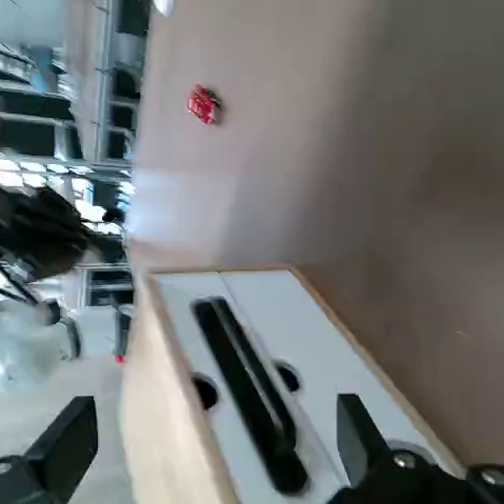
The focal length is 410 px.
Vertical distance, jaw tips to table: 0.252 m.
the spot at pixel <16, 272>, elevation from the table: 0.330 m.
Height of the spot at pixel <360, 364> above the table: 0.021 m.
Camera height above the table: 0.314 m.
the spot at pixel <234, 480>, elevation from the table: 0.194 m.
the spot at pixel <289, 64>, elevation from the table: 0.000 m.
